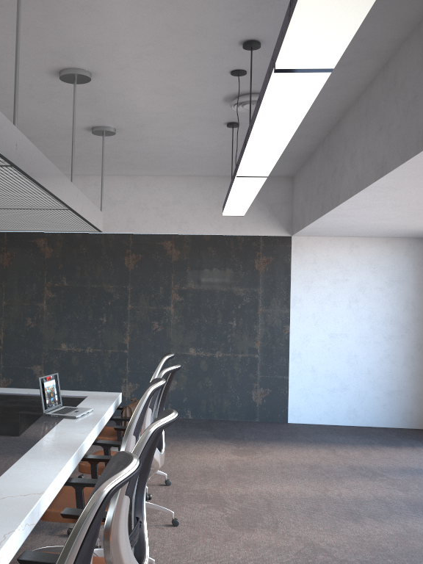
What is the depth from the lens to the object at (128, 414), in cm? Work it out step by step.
Edge pixels: (138, 399), (125, 427)
Real span across the view ≈ 26.8 cm
Span in the image = sqrt((138 - 125)^2 + (427 - 399)^2) = 31 px
Focal length ≈ 650 px
Distance = focal length * real span / span in the image = 650 * 26.8 / 31 = 561.9 cm
